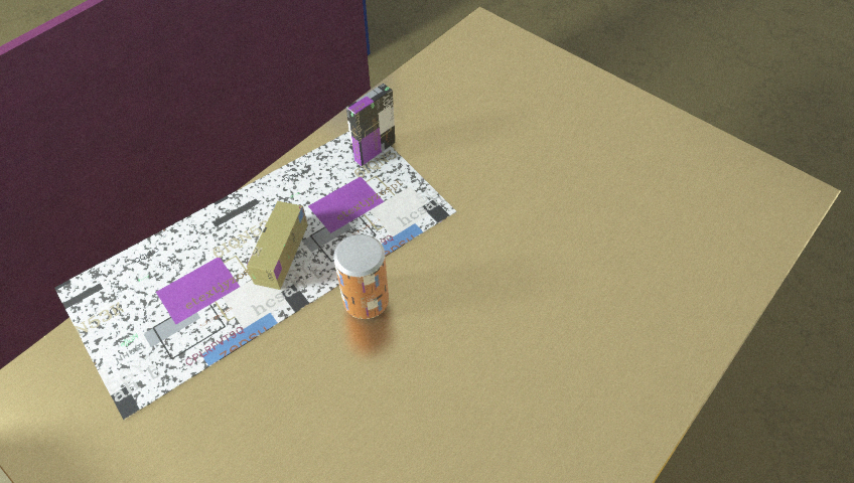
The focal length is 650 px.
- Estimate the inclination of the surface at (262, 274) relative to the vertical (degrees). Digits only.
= 1
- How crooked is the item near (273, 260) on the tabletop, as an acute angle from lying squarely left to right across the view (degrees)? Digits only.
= 76
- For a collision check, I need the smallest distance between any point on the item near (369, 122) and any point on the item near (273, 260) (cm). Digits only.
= 14.3
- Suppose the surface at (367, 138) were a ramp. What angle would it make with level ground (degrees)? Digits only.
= 90
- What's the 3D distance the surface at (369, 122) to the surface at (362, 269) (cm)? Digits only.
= 29.6
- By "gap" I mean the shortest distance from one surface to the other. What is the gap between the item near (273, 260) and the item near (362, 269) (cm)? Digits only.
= 9.2
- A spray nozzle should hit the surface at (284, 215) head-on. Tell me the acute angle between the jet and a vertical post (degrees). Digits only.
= 0
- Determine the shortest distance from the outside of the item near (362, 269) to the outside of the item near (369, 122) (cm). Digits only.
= 22.0
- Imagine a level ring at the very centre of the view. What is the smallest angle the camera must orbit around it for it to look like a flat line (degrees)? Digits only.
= 55
